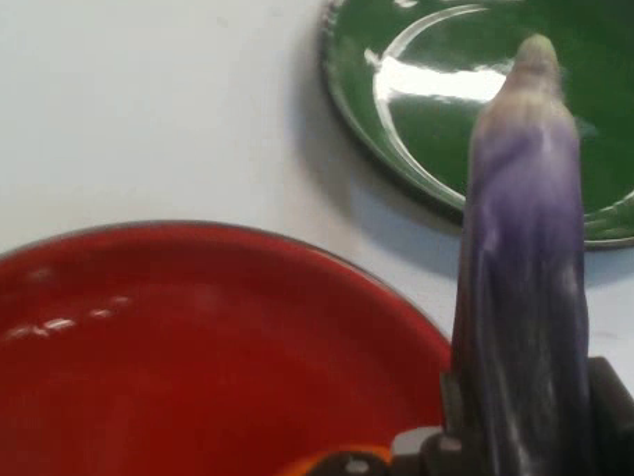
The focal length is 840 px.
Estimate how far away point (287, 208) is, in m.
0.389
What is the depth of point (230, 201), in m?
0.386
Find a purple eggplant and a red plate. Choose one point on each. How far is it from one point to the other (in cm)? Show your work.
Purple eggplant: at (522, 315), depth ≈ 16.7 cm
Red plate: at (127, 376), depth ≈ 32.7 cm
Difference in the image plane ≈ 12.9 cm
Depth difference = 32.7 - 16.7 = 16.0 cm
Straight-line distance = sqrt(difference in the image plane^2 + depth difference^2) = sqrt(12.9^2 + 16.0^2) = 20.6 cm
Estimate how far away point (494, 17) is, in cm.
48.3
